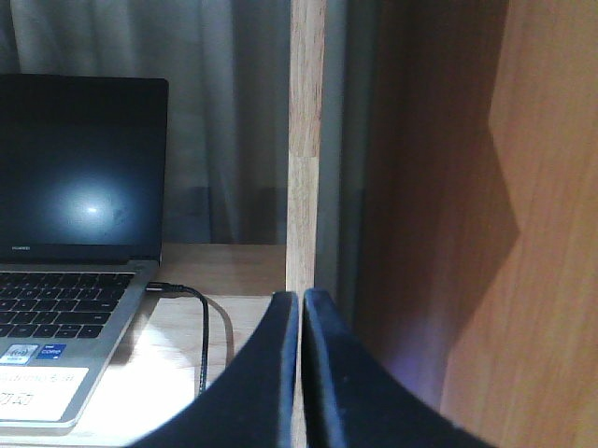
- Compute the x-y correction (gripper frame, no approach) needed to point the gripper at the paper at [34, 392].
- left 19.0 centimetres, down 17.6 centimetres
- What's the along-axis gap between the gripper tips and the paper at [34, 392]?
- 16.9 centimetres
